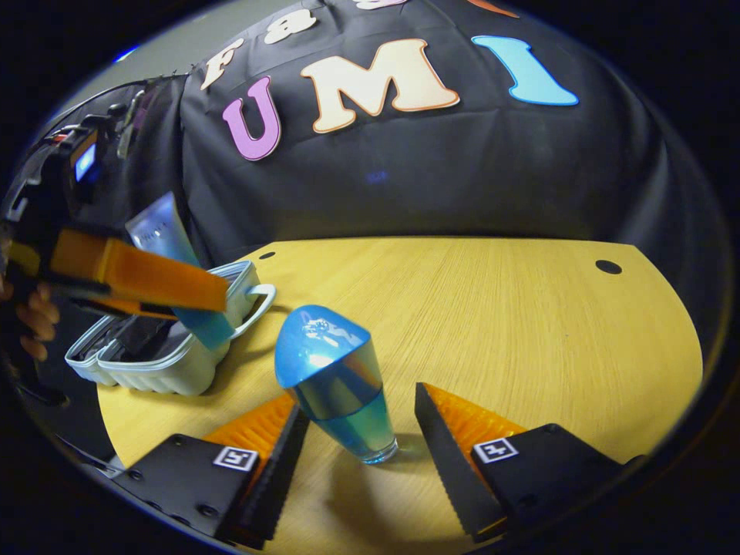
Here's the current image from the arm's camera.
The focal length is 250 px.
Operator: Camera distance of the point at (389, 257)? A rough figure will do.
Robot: 48 centimeters.
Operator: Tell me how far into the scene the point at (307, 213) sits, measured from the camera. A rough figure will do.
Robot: 67 centimeters.
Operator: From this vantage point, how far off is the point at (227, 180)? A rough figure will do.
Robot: 73 centimeters.
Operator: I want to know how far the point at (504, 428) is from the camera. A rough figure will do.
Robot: 8 centimeters.
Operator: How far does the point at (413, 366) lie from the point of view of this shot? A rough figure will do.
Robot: 22 centimeters.
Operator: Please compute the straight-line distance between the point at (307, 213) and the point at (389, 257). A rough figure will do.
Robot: 33 centimeters.
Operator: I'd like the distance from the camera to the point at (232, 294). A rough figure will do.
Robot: 31 centimeters.
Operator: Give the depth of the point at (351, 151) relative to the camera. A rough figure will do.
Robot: 51 centimeters.
